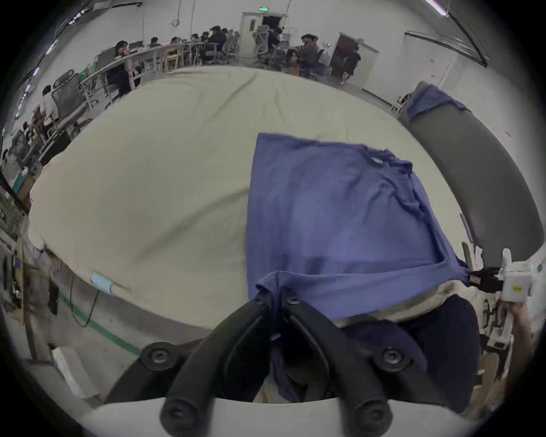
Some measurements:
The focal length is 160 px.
If I'm looking through this camera, how far away is pixel (183, 224)? Tell me briefly.
219 mm or so.
Range to pixel (342, 147)? Tell me briefly.
Looks like 382 mm.
Please tell me the depth of pixel (186, 118) as seen from the camera. Tell me briefly.
Somewhere near 356 mm.
Ranking pixel (372, 184) and pixel (396, 172) by distance from the camera, which comes out farther? Tell me briefly.
Pixel (396, 172) lies farther out.
How far off is pixel (177, 111) from whoever took this picture? Tell me briefly.
Roughly 373 mm.
From the camera, how far is pixel (397, 183)? Tell me briefly.
362 mm, roughly.
